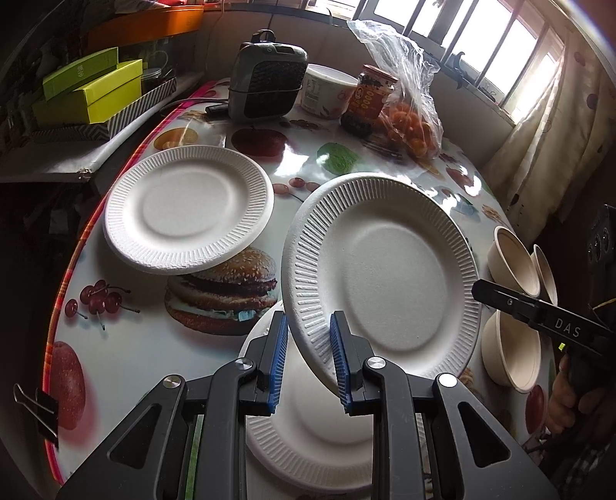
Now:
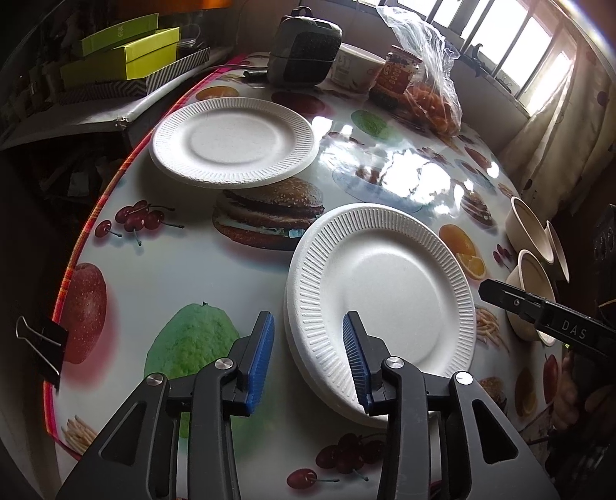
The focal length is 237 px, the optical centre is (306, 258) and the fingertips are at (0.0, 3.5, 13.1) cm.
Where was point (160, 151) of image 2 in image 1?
[111, 226]
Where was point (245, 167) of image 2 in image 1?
[195, 241]
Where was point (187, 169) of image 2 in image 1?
[137, 250]
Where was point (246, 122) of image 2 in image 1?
[199, 177]
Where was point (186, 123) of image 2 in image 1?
[139, 185]
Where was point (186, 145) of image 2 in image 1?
[138, 214]
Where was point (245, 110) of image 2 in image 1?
[199, 161]
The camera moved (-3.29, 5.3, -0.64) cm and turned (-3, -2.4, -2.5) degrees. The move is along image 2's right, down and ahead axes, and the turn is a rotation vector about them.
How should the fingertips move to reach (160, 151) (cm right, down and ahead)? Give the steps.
In image 1: (111, 226)
Lens distortion: too large to triangulate
Estimated depth: about 16.9 cm
Right of the camera: about -13.3 cm
Down from the camera: about -9.7 cm
Offset = (right, down, depth) - fingertips = (-13.3, -9.7, 16.9) - (0.0, 3.5, 13.1) = (-13.3, -13.2, 3.8) cm
Between the fingers? no
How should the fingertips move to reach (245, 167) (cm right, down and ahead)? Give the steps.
In image 1: (195, 241)
Lens distortion: too large to triangulate
Estimated depth: about 19.7 cm
Right of the camera: about -5.4 cm
Down from the camera: about -8.2 cm
Offset = (right, down, depth) - fingertips = (-5.4, -8.2, 19.7) - (0.0, 3.5, 13.1) = (-5.4, -11.7, 6.6) cm
Between the fingers? no
